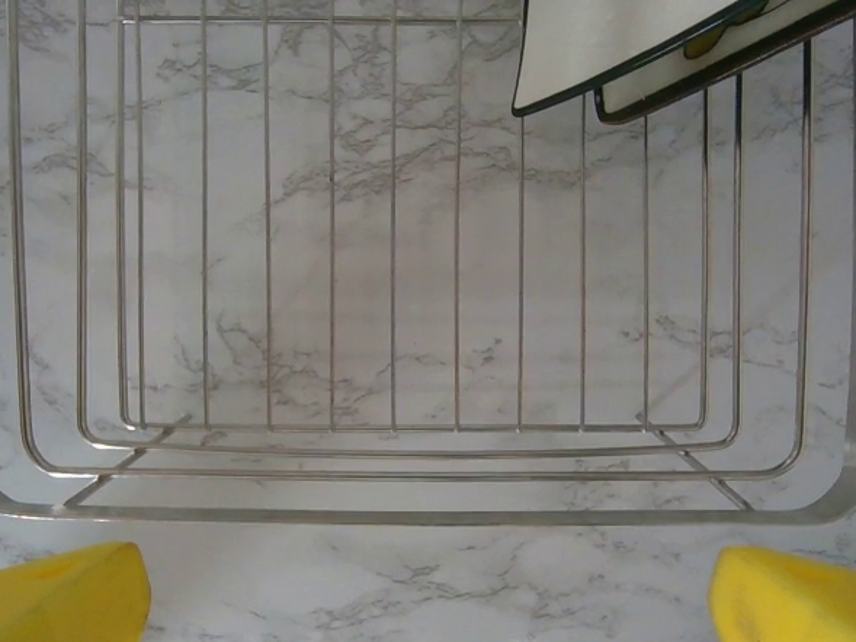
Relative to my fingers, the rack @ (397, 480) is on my left.
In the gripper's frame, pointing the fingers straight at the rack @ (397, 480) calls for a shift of 1.6 cm left and 10.5 cm down.
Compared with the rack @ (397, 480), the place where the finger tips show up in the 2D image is lower.
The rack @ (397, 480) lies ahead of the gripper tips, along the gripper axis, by 16.4 cm.
